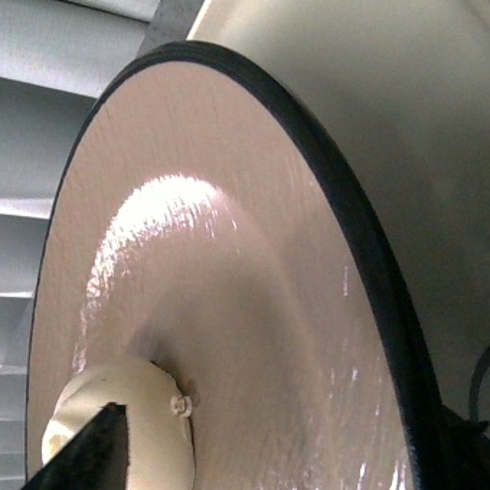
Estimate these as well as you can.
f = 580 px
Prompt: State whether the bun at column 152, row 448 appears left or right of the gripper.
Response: left

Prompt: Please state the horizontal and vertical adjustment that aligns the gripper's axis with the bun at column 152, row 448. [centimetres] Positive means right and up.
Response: (-2.5, -4.4)

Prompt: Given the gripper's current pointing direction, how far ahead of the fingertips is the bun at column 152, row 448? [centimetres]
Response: 3.6

